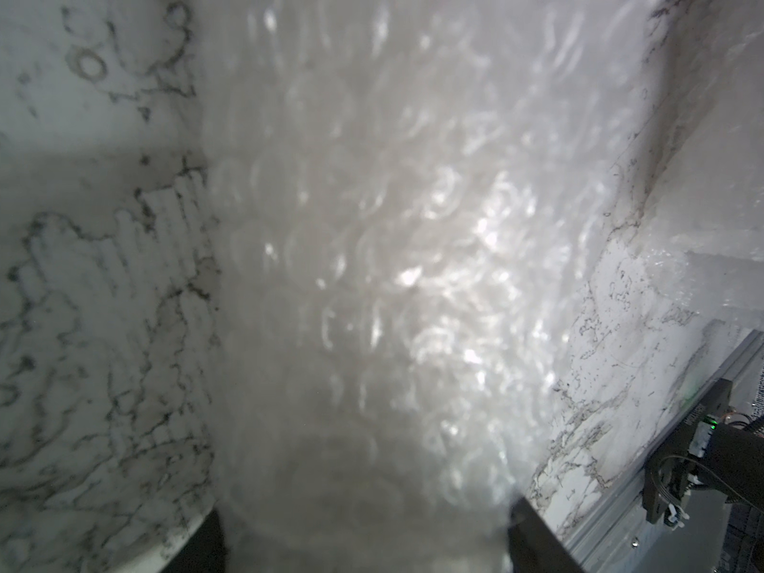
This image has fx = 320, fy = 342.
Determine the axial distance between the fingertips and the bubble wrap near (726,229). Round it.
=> About 0.10 metres, forward only.
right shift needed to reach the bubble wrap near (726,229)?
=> yes
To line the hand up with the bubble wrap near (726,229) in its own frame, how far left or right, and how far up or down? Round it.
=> The gripper should go 0.19 metres right and 0.04 metres up.
